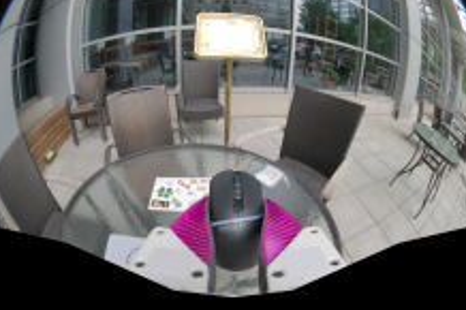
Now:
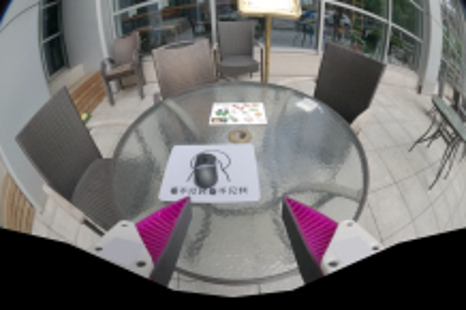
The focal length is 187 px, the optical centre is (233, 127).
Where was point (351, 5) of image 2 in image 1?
[323, 36]
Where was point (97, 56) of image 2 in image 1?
[64, 91]
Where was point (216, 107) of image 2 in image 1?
[159, 185]
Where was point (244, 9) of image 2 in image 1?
[201, 52]
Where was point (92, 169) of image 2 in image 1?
[53, 223]
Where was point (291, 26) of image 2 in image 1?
[261, 61]
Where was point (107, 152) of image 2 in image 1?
[71, 198]
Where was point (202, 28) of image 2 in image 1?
[169, 66]
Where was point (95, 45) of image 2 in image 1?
[62, 78]
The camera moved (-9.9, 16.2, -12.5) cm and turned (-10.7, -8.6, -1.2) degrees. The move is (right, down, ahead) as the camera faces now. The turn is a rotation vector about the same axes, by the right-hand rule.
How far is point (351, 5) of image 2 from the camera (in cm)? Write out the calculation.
In image 1: (323, 36)
Lens distortion: too large to triangulate
Estimated depth ≈ 227.9 cm
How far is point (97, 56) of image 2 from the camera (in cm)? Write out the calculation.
In image 1: (64, 91)
Lens distortion: too large to triangulate
Estimated depth ≈ 242.9 cm
